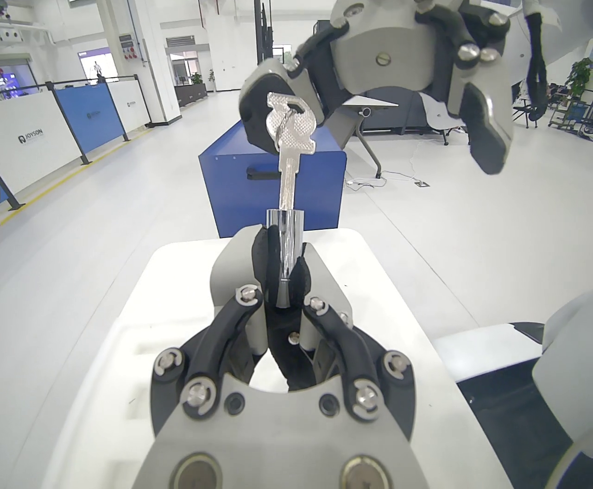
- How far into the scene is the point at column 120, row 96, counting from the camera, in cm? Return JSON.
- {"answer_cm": 429.0}
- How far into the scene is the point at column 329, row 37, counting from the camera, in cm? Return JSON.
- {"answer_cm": 12.0}
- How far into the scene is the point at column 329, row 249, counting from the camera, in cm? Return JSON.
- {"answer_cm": 61.1}
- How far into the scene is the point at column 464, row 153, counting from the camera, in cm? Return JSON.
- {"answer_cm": 315.1}
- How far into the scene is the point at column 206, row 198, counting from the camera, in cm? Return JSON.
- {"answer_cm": 224.7}
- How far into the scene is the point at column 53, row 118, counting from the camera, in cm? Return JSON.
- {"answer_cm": 282.9}
